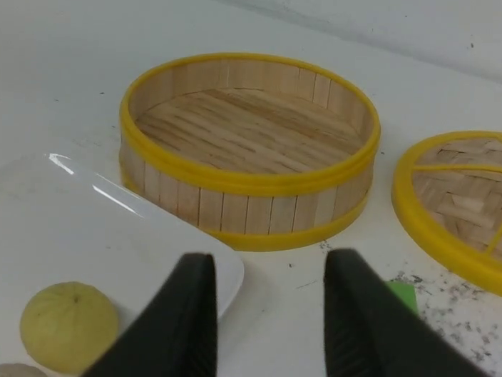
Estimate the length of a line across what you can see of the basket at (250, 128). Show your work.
Physical size ≈ 20.2 cm
Opposite edges: (122, 137), (373, 166)
Size in the image = √((373 - 122)² + (166 - 137)²) = 253 px
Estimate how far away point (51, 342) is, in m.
0.361
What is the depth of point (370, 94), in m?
0.737
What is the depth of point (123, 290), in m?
0.439
